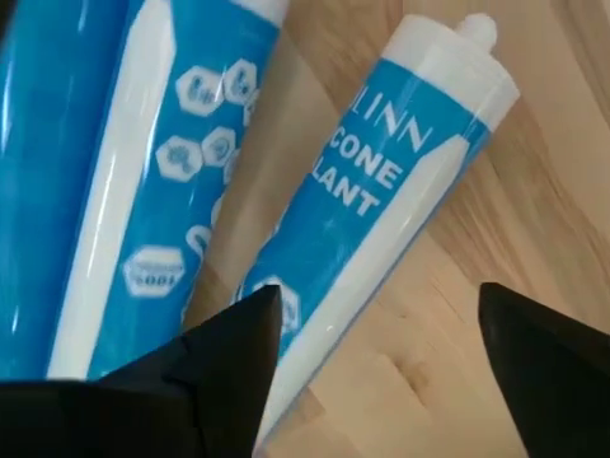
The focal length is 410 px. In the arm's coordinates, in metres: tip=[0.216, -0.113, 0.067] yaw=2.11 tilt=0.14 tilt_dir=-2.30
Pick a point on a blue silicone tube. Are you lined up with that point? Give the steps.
Blue silicone tube: pixel (26, 121)
Going straight down, the gripper lands at: (380, 267)
Offset right in the picture ≈ -0.121 m
Offset up in the picture ≈ 0.050 m
Picture right, in the arm's axes = (cos(yaw), sin(yaw)) = (cos(2.11), sin(2.11)) = (-0.513, 0.858)
Picture up, in the arm's axes = (-sin(yaw), cos(yaw)) = (-0.858, -0.513)
Move = offset right · picture right + offset up · picture up = -0.121 · (-0.513, 0.858) + 0.050 · (-0.858, -0.513) = (0.019, -0.129) m
New position = tip + move = (0.216, -0.113) + (0.019, -0.129) = (0.235, -0.242) m
Length of the move = √(0.019² + (-0.129)²) = 0.130 m
Lined up (within 0.02 m)? 0.130 ≥ 0.02, so no
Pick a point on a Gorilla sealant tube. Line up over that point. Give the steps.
Gorilla sealant tube: pixel (200, 42)
Going straight down, the gripper lands at: (380, 267)
Offset right in the picture ≈ -0.058 m
Offset up in the picture ≈ 0.074 m
Picture right, in the arm's axes = (cos(yaw), sin(yaw)) = (cos(2.11), sin(2.11)) = (-0.513, 0.858)
Picture up, in the arm's axes = (-sin(yaw), cos(yaw)) = (-0.858, -0.513)
Move = offset right · picture right + offset up · picture up = -0.058 · (-0.513, 0.858) + 0.074 · (-0.858, -0.513) = (-0.034, -0.088) m
New position = tip + move = (0.216, -0.113) + (-0.034, -0.088) = (0.182, -0.201) m
Length of the move = √((-0.034)² + (-0.088)²) = 0.094 m
Lined up before the move (within 0.02 m)? 0.094 ≥ 0.02, so no
